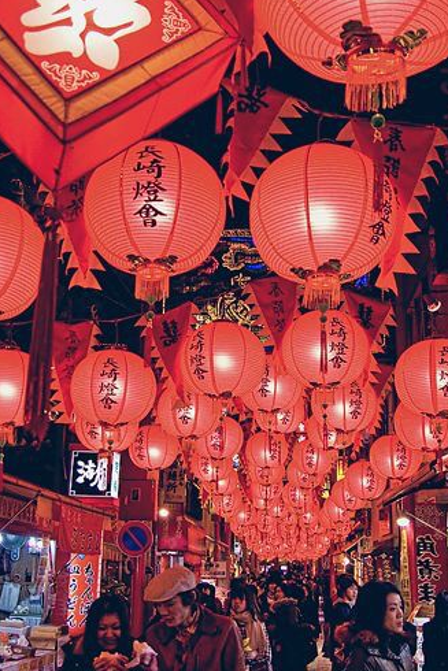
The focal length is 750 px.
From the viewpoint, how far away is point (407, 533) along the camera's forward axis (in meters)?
20.8

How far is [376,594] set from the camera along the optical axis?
18.1 feet

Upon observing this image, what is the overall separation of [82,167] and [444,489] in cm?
1457

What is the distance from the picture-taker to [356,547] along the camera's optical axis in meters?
43.8

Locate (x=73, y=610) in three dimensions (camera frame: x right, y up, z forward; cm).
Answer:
(-318, -581, 1574)

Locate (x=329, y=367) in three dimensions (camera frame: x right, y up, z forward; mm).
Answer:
(1290, -394, 9096)

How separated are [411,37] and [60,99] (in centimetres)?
208

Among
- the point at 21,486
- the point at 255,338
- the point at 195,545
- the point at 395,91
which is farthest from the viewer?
the point at 195,545

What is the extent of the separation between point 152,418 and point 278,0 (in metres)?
16.3

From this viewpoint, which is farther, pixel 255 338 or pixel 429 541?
pixel 429 541

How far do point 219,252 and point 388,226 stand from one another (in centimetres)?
1090

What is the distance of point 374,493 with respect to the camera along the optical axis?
53.9 ft

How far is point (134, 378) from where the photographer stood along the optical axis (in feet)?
31.6

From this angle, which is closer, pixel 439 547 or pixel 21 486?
pixel 21 486

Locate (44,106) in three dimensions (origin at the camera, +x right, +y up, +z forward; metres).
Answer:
(-1.06, 1.36, 4.45)

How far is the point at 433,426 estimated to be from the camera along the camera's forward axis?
9.36m

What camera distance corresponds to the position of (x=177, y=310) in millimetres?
10657

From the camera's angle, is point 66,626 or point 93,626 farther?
point 66,626

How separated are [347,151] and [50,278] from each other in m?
2.71

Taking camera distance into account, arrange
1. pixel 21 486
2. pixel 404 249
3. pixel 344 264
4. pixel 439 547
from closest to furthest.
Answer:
pixel 344 264, pixel 404 249, pixel 21 486, pixel 439 547

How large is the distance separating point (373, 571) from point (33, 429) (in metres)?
28.5

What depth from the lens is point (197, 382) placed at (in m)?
9.58

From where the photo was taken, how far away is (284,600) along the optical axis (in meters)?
14.8
